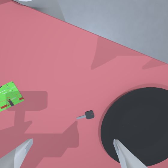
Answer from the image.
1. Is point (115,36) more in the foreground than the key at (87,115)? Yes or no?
No
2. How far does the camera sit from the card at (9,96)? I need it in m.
Around 0.275 m
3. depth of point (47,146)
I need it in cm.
Around 31.1 cm
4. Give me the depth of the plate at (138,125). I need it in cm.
Around 30.3 cm
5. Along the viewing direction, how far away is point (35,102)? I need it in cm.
Around 28.2 cm
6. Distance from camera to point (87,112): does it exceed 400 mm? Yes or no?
No
